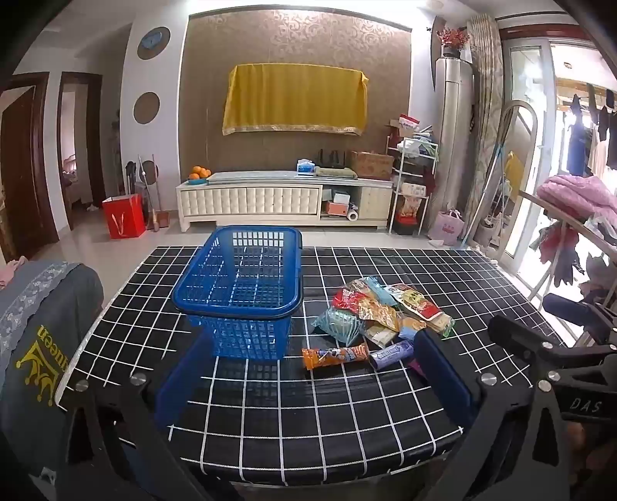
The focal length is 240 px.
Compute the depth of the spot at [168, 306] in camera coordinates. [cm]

41.6 cm

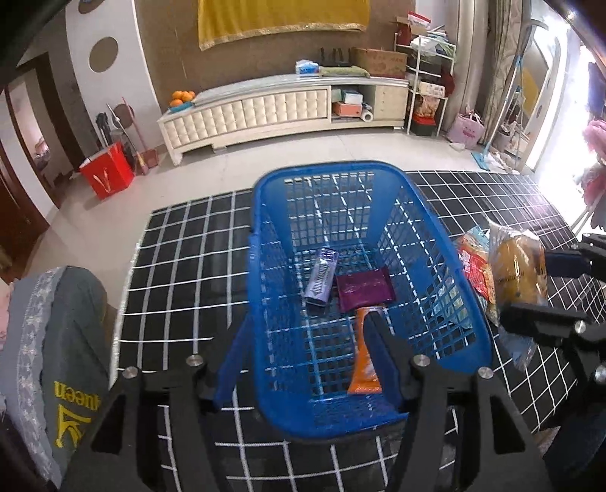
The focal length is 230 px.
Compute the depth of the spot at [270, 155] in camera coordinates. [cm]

128.2 cm

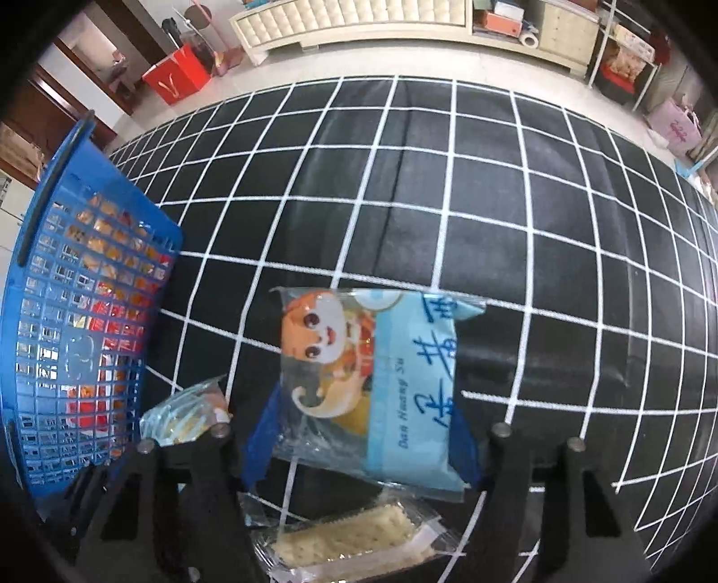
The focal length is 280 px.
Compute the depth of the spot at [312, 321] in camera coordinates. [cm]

9.9 cm

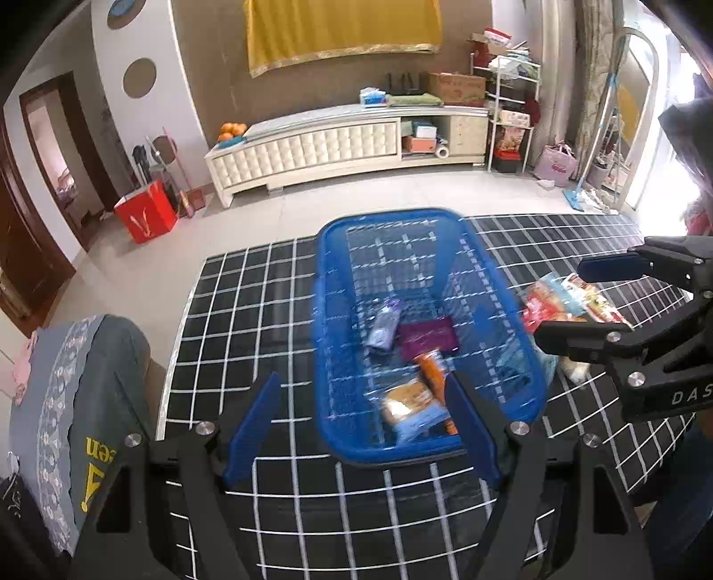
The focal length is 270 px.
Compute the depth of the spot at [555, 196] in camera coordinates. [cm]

131.6 cm

